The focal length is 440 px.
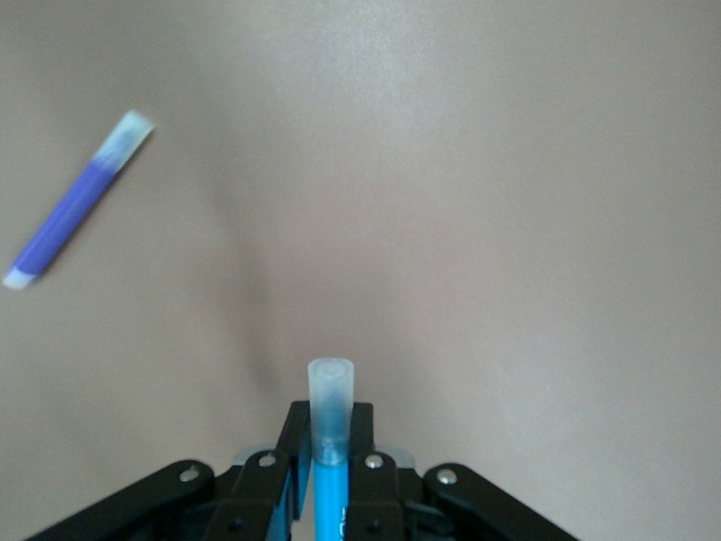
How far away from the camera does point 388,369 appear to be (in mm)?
294

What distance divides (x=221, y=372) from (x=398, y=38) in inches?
9.47

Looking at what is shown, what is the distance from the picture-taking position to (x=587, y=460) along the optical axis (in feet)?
1.000

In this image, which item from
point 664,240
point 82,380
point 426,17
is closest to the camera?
point 426,17

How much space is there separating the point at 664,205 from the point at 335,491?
0.859 ft

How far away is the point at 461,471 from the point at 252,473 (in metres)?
0.054

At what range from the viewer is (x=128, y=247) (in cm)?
28.1

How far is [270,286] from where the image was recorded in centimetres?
28.5

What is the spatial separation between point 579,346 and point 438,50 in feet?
0.689

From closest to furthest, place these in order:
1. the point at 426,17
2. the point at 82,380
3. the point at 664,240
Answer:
the point at 426,17 → the point at 664,240 → the point at 82,380

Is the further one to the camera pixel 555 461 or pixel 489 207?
pixel 555 461

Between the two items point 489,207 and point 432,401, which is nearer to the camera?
point 489,207

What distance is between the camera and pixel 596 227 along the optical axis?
0.276 metres

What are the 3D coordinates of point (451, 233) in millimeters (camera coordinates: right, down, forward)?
(56, -24, 277)

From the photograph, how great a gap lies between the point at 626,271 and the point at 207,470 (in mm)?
275

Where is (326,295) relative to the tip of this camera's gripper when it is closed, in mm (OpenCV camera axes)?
(-13, -44, 122)

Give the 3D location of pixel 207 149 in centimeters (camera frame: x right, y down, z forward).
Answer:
(-9.6, -7.6, 26.9)

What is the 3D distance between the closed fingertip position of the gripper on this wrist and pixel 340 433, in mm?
17

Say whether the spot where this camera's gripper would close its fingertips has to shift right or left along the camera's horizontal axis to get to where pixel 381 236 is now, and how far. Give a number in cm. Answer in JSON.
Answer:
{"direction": "right", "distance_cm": 2.2}

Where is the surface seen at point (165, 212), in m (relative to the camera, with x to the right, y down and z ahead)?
(-0.126, -0.038, 0.277)

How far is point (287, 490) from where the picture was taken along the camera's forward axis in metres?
0.116

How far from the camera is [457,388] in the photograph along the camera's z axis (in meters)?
0.296

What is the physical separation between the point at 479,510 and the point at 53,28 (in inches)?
13.03

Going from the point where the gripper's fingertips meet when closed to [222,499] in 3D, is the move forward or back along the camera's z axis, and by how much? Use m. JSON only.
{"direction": "back", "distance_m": 0.057}

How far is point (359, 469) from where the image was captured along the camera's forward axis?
11.5cm

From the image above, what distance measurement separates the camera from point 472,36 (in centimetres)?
25.6
